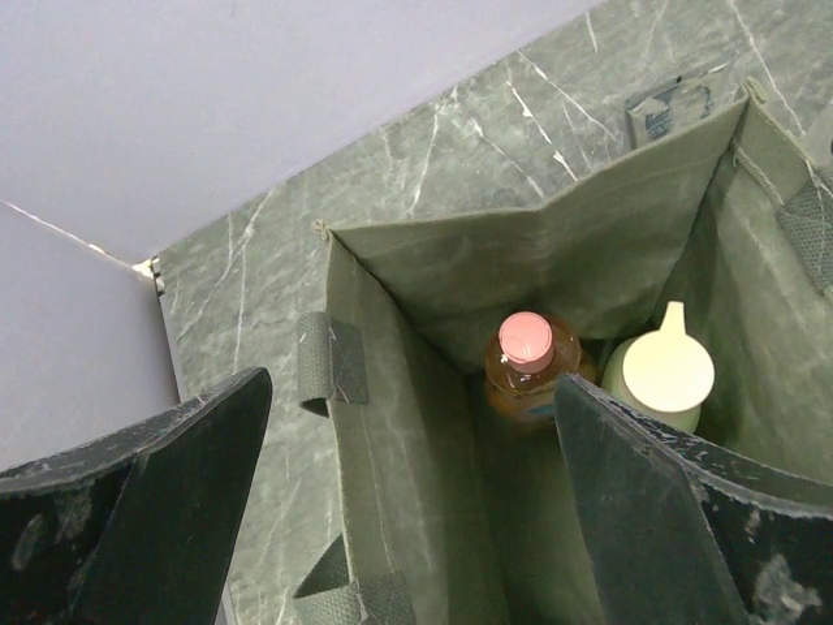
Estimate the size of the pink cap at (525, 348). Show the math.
Real size ≈ 3.7 cm
Opposite edges: (525, 313), (525, 373)
Apparent size = 373 - 313 = 60 px
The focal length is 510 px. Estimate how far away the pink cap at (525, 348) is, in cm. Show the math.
Distance from the camera = focal length × real size / apparent size = 510 × 3.7 / 60 = 31.4 cm
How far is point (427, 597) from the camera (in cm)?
22.0
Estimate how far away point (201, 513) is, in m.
0.111
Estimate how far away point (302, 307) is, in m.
0.588
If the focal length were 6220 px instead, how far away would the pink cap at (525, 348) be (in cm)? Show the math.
Distance from the camera = focal length × real size / apparent size = 6220 × 3.7 / 60 = 383.6 cm
